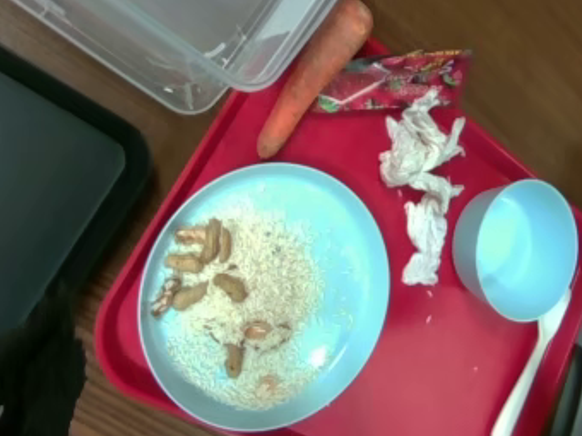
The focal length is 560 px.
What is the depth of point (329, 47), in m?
0.391
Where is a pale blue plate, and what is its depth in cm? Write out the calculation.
Pixel: (290, 188)
Opposite edges: (139, 297), (387, 297)
Size in the image = 387 − 139 = 248 px
True size ≈ 18.1 cm
Depth = focal length × true size / size in the image = 560 × 18.1 / 248 = 40.9 cm
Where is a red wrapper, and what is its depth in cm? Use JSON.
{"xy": [382, 82], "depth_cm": 43.6}
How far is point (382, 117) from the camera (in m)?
0.453
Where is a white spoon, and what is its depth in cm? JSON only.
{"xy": [510, 406], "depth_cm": 50.6}
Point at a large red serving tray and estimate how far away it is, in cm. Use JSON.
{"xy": [423, 399], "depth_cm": 46.7}
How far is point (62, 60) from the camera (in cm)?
34.2
